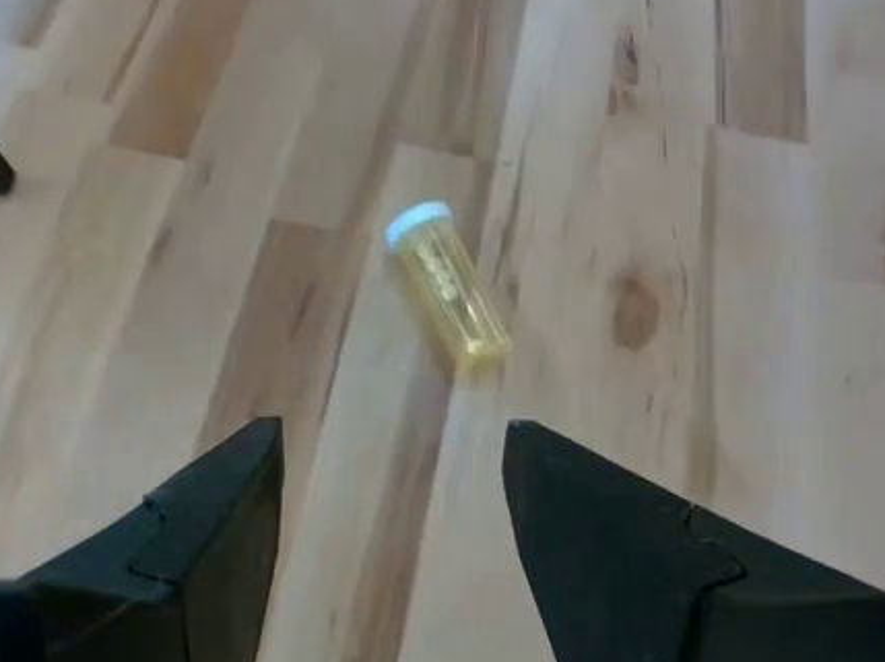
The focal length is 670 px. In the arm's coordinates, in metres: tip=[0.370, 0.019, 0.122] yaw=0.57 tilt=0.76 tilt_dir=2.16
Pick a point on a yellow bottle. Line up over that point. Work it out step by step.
Yellow bottle: pixel (448, 285)
Where the gripper would land: (382, 542)
Offset right in the picture ~ 0.027 m
Offset up in the picture ~ 0.094 m
Picture right, in the arm's axes = (cos(yaw), sin(yaw)) = (cos(0.57), sin(0.57)) = (0.842, 0.540)
Picture up, in the arm's axes = (-sin(yaw), cos(yaw)) = (-0.540, 0.842)
Move = offset right * picture right + offset up * picture up = 0.027 * (0.842, 0.540) + 0.094 * (-0.540, 0.842) = (-0.028, 0.094) m
Target = tip + move = (0.370, 0.019) + (-0.028, 0.094) = (0.342, 0.113) m
Distance to move = sqrt((-0.028)**2 + 0.094**2) = 0.098 m
Lined up before moving (within 0.02 m)? 0.098 >= 0.02, so no
